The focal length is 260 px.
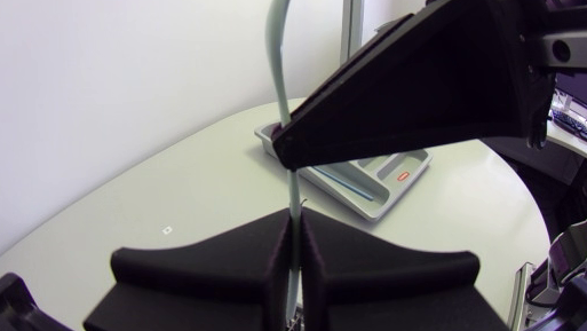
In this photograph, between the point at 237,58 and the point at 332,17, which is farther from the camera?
the point at 332,17

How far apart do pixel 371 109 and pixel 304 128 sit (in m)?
0.02

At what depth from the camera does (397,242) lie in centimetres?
42.7

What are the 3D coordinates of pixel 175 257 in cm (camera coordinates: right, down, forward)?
(-2.2, 1.8, 4.4)

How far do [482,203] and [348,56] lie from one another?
0.66 meters

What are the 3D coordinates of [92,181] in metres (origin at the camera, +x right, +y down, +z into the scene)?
(-0.523, 0.054, 0.527)

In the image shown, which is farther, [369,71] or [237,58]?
[237,58]

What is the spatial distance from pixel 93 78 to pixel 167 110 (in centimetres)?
24.0

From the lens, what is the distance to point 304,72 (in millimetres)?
1064

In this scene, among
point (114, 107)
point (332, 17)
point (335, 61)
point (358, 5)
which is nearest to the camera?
point (114, 107)

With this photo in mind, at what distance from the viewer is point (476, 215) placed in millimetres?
452

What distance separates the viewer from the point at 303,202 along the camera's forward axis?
1.685ft

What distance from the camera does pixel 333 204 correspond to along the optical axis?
0.51m

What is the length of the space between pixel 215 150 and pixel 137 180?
0.726ft

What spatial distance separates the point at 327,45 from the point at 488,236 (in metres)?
1.03

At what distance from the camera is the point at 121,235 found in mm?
428

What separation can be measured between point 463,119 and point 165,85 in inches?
27.73

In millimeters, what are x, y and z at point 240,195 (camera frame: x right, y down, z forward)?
(-109, 63, 531)

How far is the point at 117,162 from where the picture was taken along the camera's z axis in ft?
1.89

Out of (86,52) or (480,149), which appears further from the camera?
(480,149)

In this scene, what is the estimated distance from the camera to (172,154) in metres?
0.65

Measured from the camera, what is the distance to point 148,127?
620 millimetres

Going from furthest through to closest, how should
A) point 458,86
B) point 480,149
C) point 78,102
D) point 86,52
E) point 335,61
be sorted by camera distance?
point 335,61 → point 480,149 → point 78,102 → point 86,52 → point 458,86
